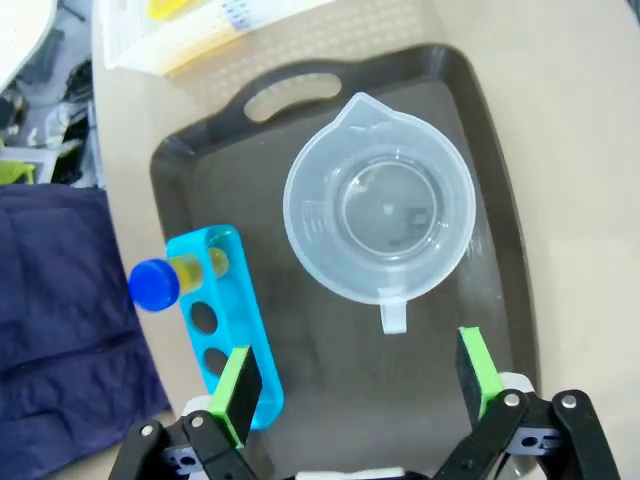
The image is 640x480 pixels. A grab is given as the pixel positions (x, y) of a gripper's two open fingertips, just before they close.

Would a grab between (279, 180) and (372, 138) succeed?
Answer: No

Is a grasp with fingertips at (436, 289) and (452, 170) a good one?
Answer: No

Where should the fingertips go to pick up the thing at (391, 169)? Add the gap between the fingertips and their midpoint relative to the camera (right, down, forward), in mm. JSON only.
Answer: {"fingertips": [[307, 278], [356, 221]], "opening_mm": 43, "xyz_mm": [5, 3, 205]}

